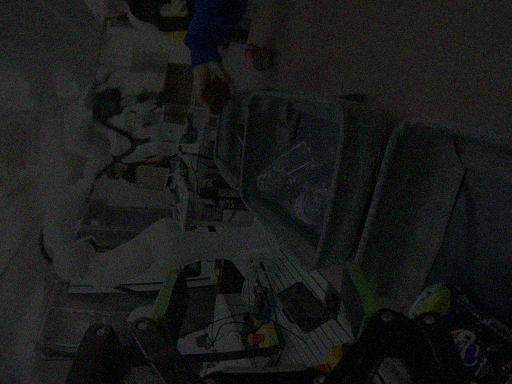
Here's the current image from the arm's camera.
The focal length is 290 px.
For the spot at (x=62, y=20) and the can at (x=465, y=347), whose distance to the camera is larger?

The spot at (x=62, y=20).

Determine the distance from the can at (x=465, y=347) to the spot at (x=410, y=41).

35.2 cm.

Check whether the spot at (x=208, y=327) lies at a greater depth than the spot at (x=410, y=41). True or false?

True.

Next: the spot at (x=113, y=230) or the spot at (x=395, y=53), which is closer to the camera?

The spot at (x=395, y=53).

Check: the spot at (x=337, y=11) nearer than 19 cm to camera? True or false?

False.

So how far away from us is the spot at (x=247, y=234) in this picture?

95.6 cm.

